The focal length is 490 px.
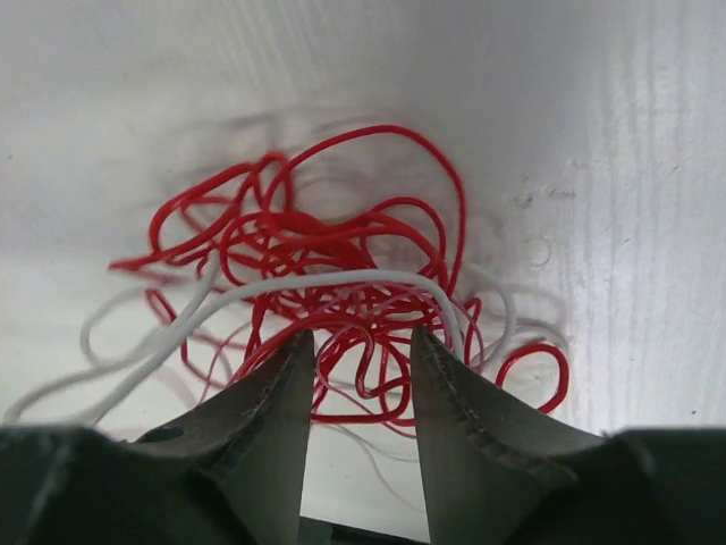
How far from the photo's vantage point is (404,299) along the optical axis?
6.17 inches

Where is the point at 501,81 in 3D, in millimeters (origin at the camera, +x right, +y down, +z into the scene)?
(32, -44, 111)

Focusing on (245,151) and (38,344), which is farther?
(38,344)

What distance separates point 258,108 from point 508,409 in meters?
0.10

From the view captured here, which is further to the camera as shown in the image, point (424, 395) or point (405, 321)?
point (405, 321)

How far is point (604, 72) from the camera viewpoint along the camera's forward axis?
0.341 feet

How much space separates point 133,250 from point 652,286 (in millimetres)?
185

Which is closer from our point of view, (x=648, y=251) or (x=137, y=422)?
(x=648, y=251)

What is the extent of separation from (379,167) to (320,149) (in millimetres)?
17

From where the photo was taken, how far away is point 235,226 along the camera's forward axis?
159 millimetres

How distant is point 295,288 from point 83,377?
0.21m

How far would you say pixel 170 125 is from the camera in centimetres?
14.8

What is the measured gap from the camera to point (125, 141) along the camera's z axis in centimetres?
15.7

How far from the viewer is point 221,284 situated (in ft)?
0.62

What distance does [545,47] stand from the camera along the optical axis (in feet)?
0.34

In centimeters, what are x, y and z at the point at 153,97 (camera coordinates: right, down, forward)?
(-6.2, -5.2, 14.2)

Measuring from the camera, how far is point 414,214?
14.3 cm
